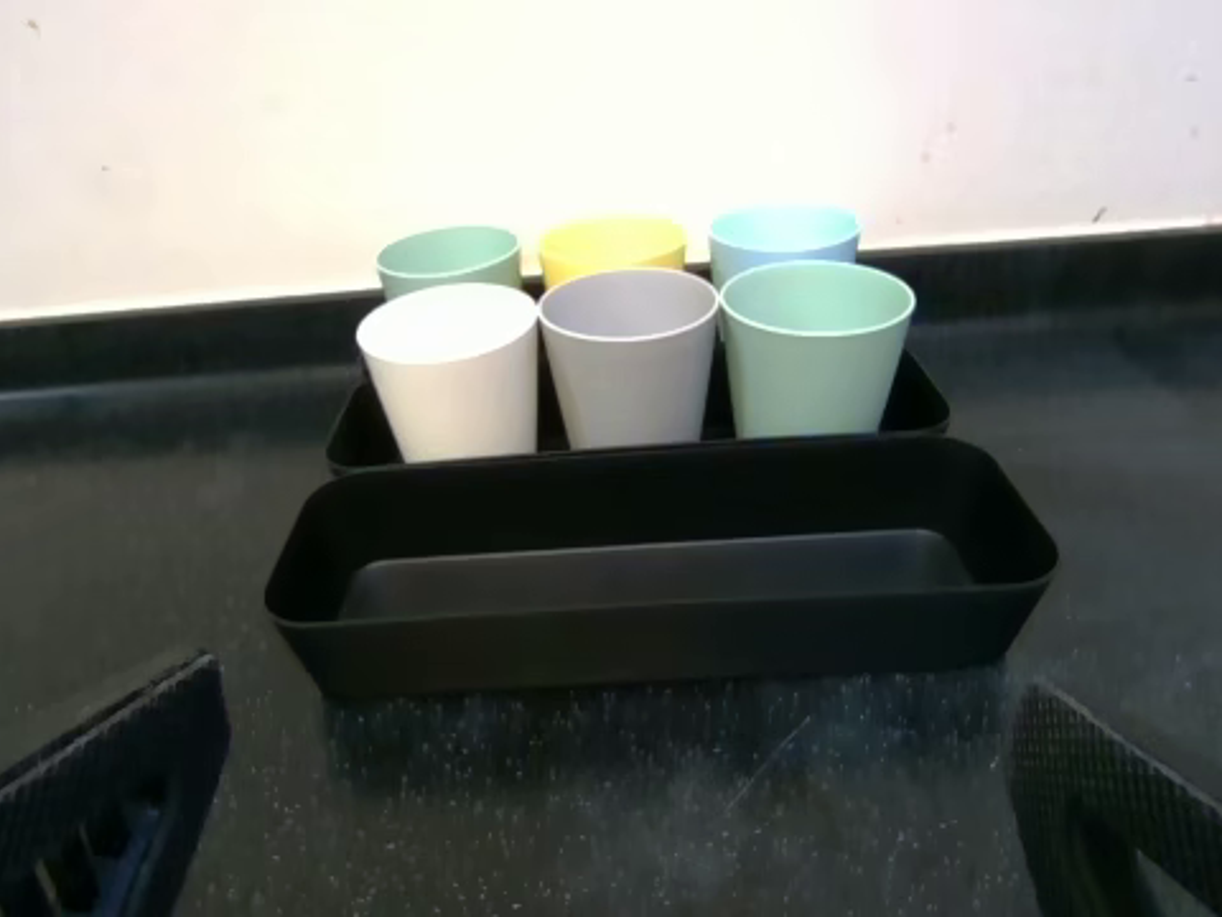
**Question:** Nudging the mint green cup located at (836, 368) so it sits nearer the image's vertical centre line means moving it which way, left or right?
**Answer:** left

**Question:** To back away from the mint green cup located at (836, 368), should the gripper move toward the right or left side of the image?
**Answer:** left

